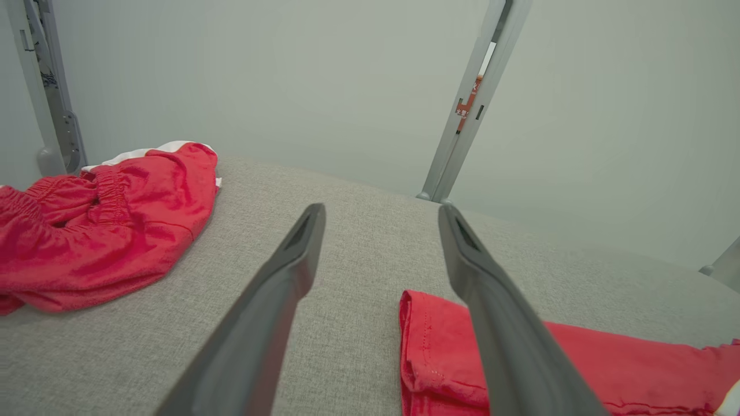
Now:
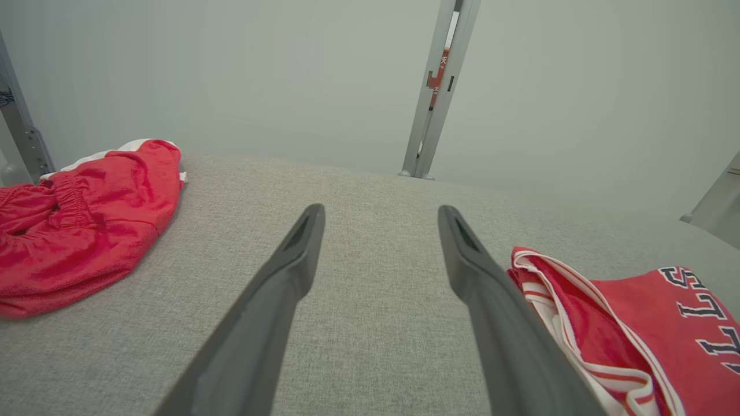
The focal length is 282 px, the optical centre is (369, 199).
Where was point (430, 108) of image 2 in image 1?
[457, 132]
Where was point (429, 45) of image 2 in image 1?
[462, 73]
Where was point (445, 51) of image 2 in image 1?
[478, 78]
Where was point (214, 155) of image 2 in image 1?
[246, 161]
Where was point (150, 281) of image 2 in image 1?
[182, 287]
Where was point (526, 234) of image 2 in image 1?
[552, 276]
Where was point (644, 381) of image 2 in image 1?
out of view
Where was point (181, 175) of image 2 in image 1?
[217, 181]
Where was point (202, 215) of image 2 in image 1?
[234, 223]
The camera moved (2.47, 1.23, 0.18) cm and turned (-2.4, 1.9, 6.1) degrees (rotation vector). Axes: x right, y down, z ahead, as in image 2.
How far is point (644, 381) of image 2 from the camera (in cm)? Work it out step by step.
In image 1: out of view, so can't triangulate
Depth by eye ~ 16.2 cm
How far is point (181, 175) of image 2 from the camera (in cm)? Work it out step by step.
In image 1: (217, 181)
Lens distortion: small
With the camera's turn undone = (217, 181) rotated by (2.4, -1.9, -6.1) degrees = (203, 186)
Parallax in x = 203 - 181 = 22 px
Pixels from centre = 203 - 369 = -166 px
Depth = (focal length * move right - pixels from centre * move ahead) / parallax = (282 * 2.47 - (-166) * 0.18) / 22 = (696.54 - (-29.88)) / 22 = 726.42 / 22 = 33.0 cm
